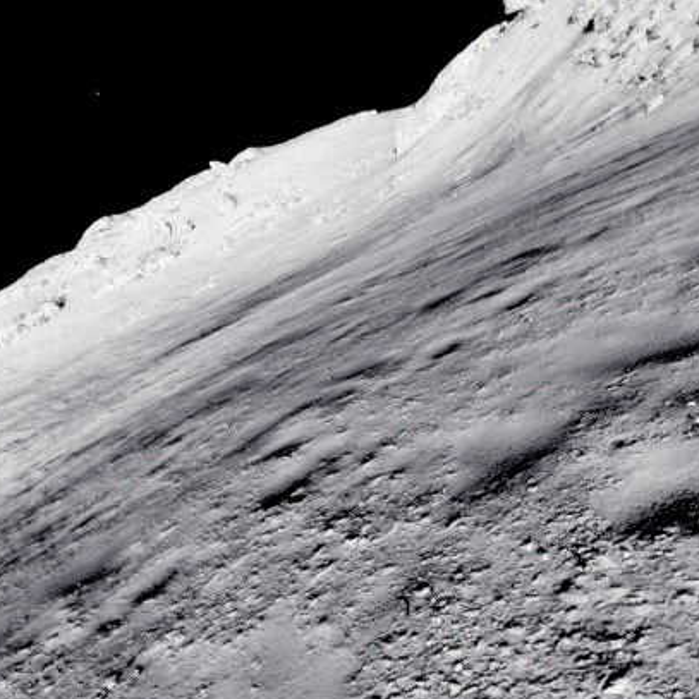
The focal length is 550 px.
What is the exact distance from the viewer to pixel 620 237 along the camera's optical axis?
8.28m

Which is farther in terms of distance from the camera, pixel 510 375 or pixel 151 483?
pixel 151 483

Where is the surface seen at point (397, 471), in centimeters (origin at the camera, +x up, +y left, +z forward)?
(-98, -37, 461)

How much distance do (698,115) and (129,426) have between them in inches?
744

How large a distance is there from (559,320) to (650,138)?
14.7 meters

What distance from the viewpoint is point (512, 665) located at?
2.54 m

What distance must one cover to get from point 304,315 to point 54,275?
71381 mm

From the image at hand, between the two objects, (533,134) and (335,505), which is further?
(533,134)

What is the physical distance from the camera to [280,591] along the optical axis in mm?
3833

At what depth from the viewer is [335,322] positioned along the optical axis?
1253 cm

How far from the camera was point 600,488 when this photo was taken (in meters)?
3.35

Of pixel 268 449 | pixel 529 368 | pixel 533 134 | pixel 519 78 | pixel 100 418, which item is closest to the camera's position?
pixel 529 368

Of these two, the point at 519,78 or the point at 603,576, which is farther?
the point at 519,78

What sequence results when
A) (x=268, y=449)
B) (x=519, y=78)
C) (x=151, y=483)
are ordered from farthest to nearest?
(x=519, y=78), (x=151, y=483), (x=268, y=449)

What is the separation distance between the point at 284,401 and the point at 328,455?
286 centimetres

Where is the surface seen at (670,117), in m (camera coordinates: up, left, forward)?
(8.35, -11.37, 20.11)

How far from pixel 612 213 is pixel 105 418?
1689 cm

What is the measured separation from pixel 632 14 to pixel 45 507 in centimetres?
4243

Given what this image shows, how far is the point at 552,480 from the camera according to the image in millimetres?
3594

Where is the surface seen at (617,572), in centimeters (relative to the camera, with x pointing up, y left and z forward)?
(-103, -124, 277)

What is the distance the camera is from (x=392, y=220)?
37.8m

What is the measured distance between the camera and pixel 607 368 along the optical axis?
4.67 m

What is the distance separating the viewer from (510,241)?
39.2 feet
